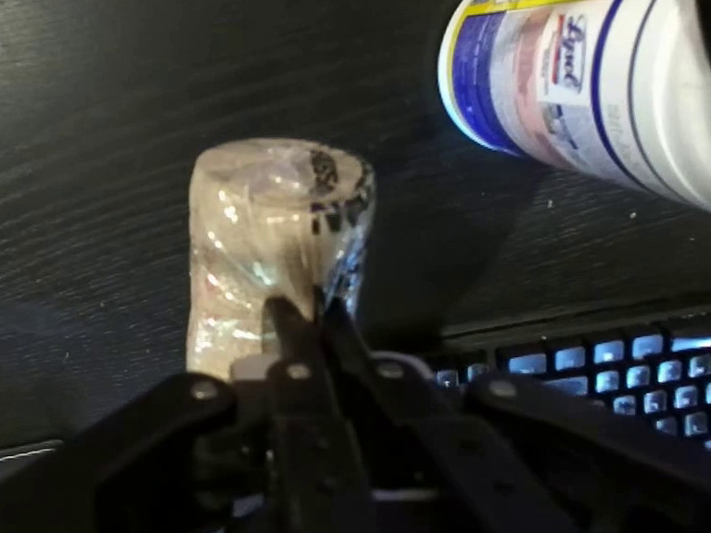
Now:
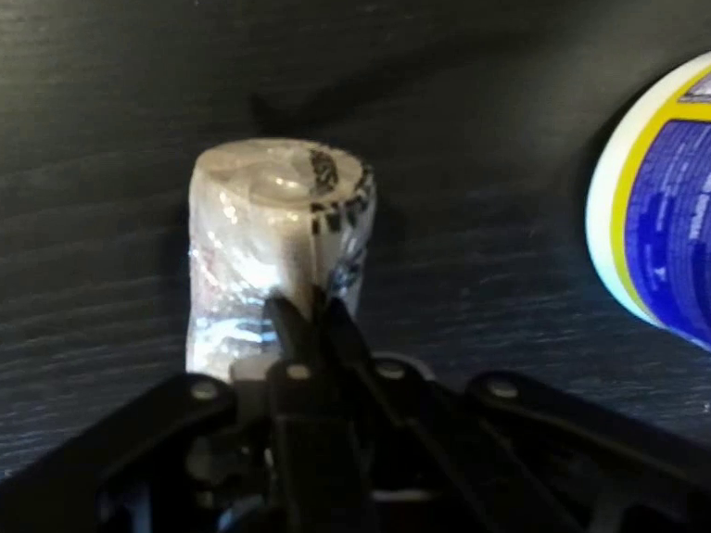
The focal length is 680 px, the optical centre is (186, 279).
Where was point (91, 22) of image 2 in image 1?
[113, 12]
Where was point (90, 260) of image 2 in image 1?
[133, 159]
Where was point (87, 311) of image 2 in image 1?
[136, 191]
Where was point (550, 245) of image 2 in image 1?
[420, 107]
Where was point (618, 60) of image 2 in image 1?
out of view
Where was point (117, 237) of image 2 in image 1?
[147, 142]
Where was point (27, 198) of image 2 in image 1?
[90, 125]
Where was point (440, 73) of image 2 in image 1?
[330, 9]
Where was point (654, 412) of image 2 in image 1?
[511, 208]
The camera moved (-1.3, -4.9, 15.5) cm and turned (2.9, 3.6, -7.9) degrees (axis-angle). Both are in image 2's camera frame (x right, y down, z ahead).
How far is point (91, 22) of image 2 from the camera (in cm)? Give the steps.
Match in image 1: (113, 12)
Lens distortion: small
Corrected for the turn = (113, 12) rotated by (-2.9, -3.6, 7.9) degrees = (106, 39)
Parallax in y = 39 - 22 = 17 px
Pixels from centre = 39 - 279 = -240 px
Depth = (focal length * move down - pixels from centre * move ahead) / parallax = (680 * (-4.9) - (-240) * 15.5) / 17 = (-3332 - (-3720)) / 17 = 388 / 17 = 22.8 cm
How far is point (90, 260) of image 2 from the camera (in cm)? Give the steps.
Match in image 1: (133, 159)
Lens distortion: small
Corrected for the turn = (133, 159) rotated by (-2.9, -3.6, 7.9) degrees = (105, 184)
Parallax in y = 184 - 260 = -76 px
Pixels from centre = 184 - 279 = -95 px
Depth = (focal length * move down - pixels from centre * move ahead) / parallax = (680 * (-4.9) - (-95) * 15.5) / (-76) = (-3332 - (-1472.5)) / (-76) = -1859.5 / (-76) = 24.5 cm
